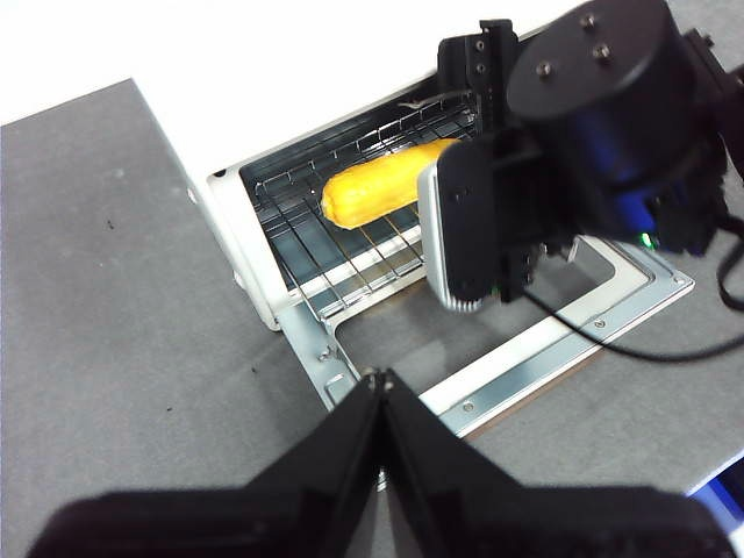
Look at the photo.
[request] Tell me how much farther the gripper must advance to line up with the corn. Reply in plain English.
[reply] Approximately 27.4 cm.
[request] How far laterally do the gripper fingers have to travel to be aligned with the corn? Reply in plain English.
[reply] 0.3 cm left, roughly.
